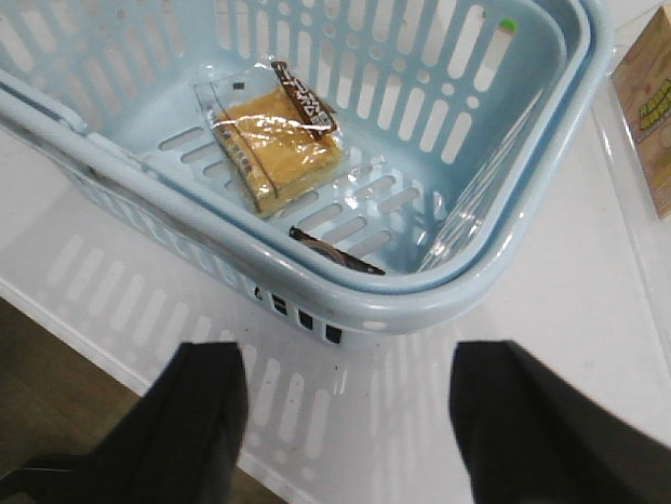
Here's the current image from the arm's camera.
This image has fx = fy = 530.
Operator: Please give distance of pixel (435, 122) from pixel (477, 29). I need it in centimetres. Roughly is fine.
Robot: ~8 cm
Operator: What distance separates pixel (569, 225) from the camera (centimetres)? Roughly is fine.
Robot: ~43 cm
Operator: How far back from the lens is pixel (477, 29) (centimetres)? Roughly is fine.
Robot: ~31 cm
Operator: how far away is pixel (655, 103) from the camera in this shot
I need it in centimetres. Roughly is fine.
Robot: ~43 cm
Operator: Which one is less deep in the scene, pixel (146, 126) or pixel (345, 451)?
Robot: pixel (345, 451)
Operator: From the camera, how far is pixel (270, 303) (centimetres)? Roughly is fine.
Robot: ~35 cm
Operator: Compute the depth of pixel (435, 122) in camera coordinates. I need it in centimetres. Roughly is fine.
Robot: ~39 cm
